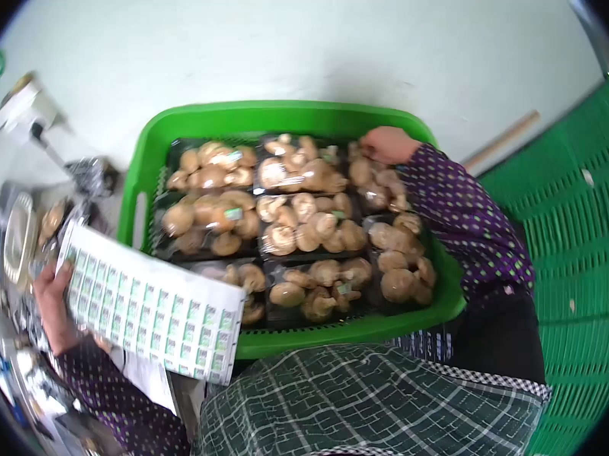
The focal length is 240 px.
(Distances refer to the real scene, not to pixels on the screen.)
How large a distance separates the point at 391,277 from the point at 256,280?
0.236m

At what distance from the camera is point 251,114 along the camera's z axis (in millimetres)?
434

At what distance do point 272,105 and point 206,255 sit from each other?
0.958 ft

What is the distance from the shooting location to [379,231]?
418mm

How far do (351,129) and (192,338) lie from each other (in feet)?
1.569

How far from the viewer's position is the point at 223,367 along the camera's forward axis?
23.4 cm

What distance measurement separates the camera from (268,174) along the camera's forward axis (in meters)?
0.417

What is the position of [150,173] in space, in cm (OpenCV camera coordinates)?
(-28.4, -9.7, 35.4)

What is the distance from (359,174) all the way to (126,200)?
44.2cm

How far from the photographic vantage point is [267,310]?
0.371 meters

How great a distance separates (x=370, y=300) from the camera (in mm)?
436

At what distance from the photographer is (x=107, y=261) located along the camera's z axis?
0.704ft

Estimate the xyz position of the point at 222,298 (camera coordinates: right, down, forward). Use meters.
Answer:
(-0.096, 0.083, 0.255)

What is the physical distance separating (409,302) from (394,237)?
0.124 meters

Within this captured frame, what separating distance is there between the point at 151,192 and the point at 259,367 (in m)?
0.353

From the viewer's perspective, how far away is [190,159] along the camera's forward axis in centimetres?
42.0

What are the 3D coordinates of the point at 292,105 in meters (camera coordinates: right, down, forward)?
(-0.023, -0.227, 0.391)

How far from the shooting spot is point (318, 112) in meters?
0.449
